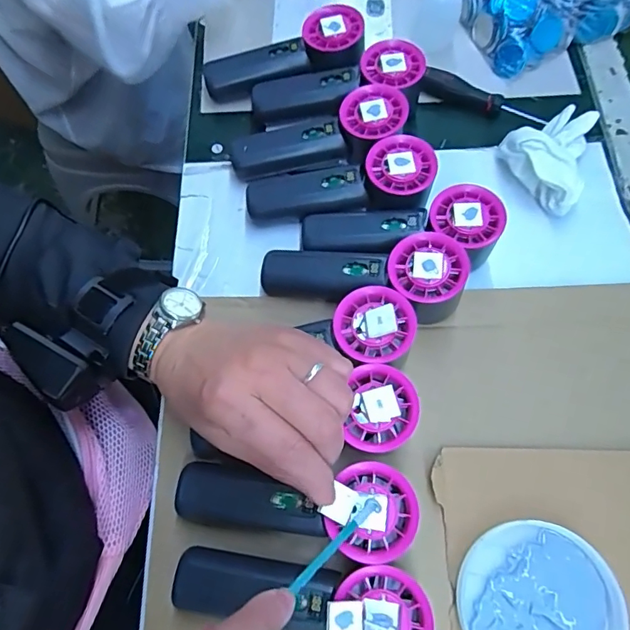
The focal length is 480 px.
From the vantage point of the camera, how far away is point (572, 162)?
16.48 inches

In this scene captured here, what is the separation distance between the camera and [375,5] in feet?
1.752

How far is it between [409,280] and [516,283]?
112 mm

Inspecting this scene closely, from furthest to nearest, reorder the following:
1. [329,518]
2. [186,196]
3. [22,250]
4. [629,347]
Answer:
1. [186,196]
2. [629,347]
3. [22,250]
4. [329,518]

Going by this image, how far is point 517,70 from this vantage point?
479 mm

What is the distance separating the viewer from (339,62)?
44.0 centimetres

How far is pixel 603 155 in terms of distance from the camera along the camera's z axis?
448 millimetres

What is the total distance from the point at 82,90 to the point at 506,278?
58.5 cm

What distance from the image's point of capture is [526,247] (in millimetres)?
415

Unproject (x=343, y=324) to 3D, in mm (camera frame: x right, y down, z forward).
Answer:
(20, 6, 344)

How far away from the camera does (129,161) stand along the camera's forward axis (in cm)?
74.1

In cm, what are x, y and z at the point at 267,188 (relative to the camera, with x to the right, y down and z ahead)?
(-4.1, -10.9, 41.3)

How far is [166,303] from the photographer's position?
311 millimetres

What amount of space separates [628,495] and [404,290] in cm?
21.3

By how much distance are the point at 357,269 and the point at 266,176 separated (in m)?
0.126

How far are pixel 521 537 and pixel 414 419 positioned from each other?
0.376 ft

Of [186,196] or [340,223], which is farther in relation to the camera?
[186,196]

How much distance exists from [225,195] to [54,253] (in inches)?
6.57

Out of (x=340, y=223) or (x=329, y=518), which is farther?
(x=340, y=223)

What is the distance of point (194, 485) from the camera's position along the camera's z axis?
0.321 metres

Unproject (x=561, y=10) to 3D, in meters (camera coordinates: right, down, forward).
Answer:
(0.243, -0.301, 0.475)

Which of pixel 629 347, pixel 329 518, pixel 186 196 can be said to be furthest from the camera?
pixel 186 196

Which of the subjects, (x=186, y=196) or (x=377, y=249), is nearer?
(x=377, y=249)
